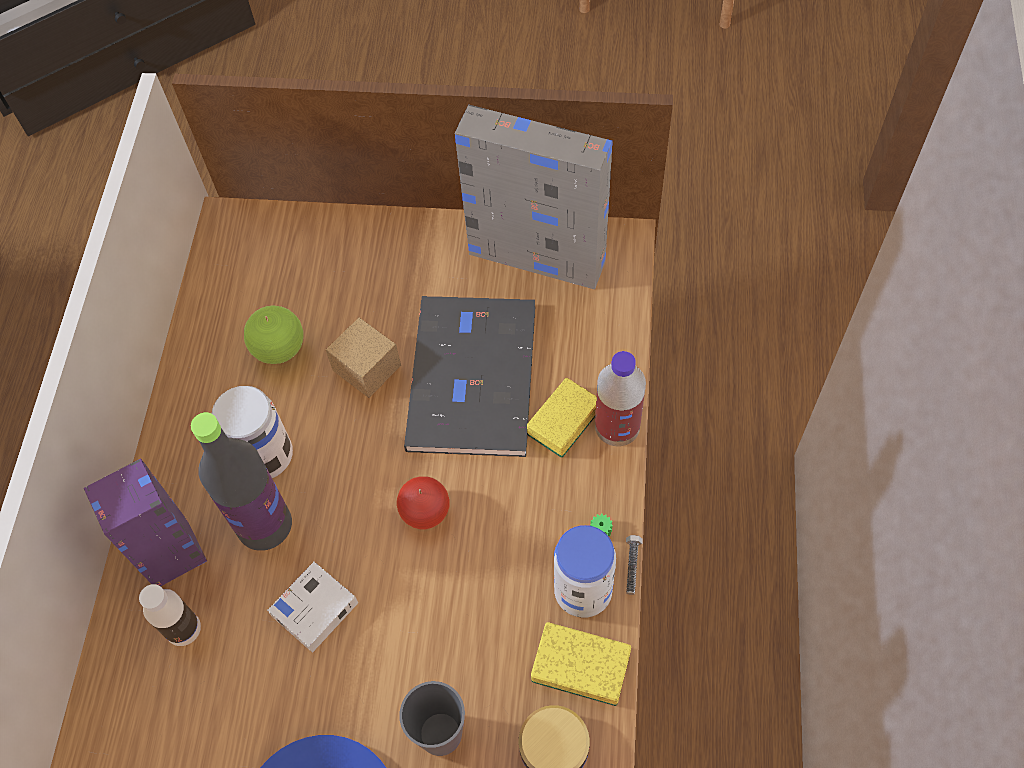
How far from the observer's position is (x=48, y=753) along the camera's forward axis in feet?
4.651

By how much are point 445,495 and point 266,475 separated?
238 mm

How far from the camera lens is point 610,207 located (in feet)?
6.220

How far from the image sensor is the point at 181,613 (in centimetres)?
142.8

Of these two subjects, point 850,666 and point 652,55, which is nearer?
point 850,666

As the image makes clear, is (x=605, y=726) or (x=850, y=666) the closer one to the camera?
(x=605, y=726)

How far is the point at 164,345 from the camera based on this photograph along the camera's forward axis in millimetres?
1711

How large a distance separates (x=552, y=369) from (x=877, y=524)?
542mm

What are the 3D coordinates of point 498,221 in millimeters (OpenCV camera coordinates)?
(-19, -233, 1664)

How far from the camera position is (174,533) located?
4.731 feet

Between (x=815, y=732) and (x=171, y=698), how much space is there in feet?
3.881

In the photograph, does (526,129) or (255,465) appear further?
(526,129)

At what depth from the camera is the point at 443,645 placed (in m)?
1.480

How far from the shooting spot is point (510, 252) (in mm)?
1722

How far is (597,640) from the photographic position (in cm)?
144.5

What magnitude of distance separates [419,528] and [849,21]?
2198 millimetres

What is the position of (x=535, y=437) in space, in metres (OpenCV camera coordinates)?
(0.032, 0.074, 1.603)

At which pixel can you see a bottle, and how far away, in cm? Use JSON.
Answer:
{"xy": [241, 486], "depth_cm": 138.5}
